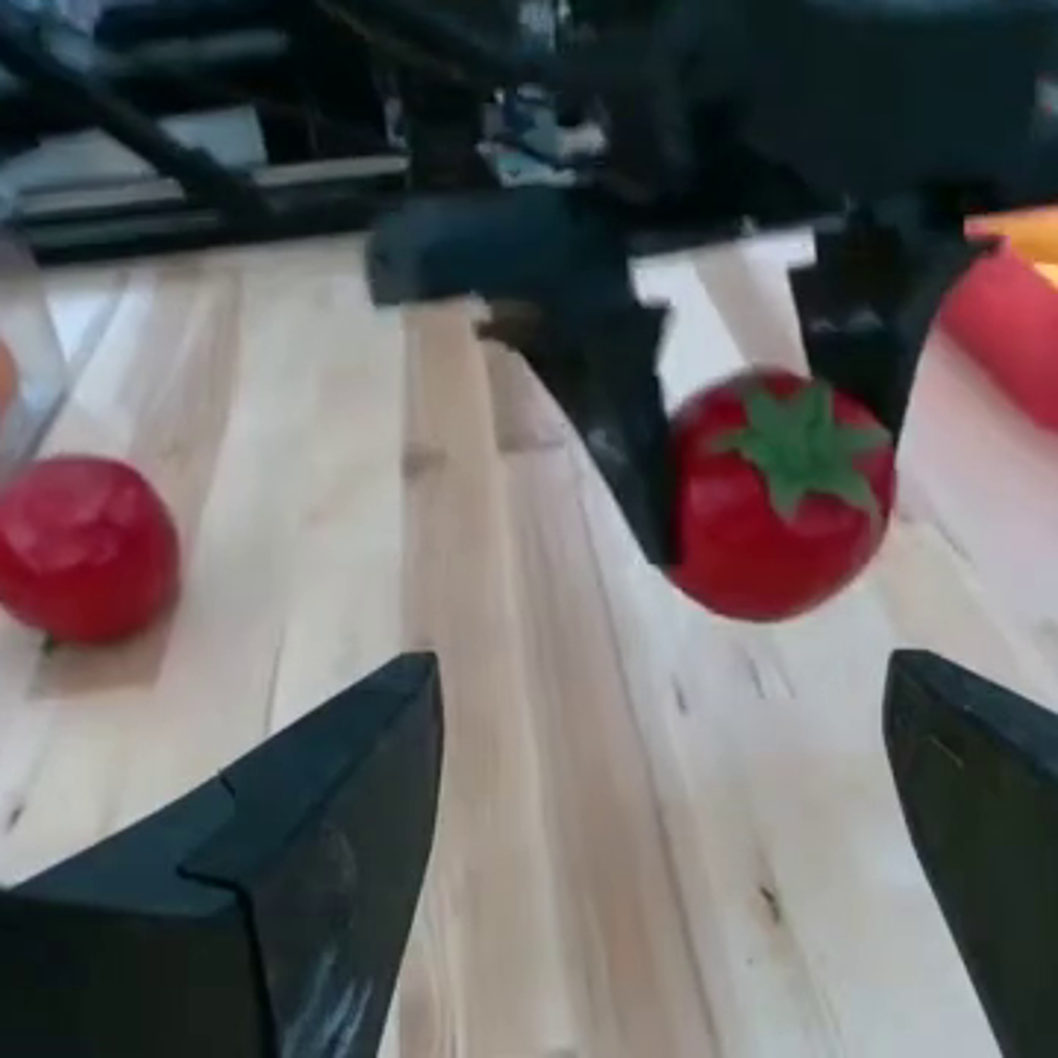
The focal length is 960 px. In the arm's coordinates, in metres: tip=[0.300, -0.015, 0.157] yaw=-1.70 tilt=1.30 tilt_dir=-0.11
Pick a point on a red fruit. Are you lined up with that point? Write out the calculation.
Red fruit: pixel (783, 445)
Where the gripper would land if lowered straight down: below the picture
Offset right in the picture ~ 0.037 m
Offset up in the picture ~ 0.128 m
Picture right, in the arm's axes = (cos(yaw), sin(yaw)) = (cos(-1.70), sin(-1.70)) = (-0.129, -0.992)
Picture up, in the arm's axes = (-sin(yaw), cos(yaw)) = (0.992, -0.129)
Move = offset right * picture right + offset up * picture up = 0.037 * (-0.129, -0.992) + 0.128 * (0.992, -0.129) = (0.122, -0.053) m
Goal = tip + move = (0.300, -0.015) + (0.122, -0.053) = (0.422, -0.068) m
Distance to move = sqrt(0.122**2 + (-0.053)**2) = 0.133 m
Lined up (within 0.02 m)? 0.133 >= 0.02, so no
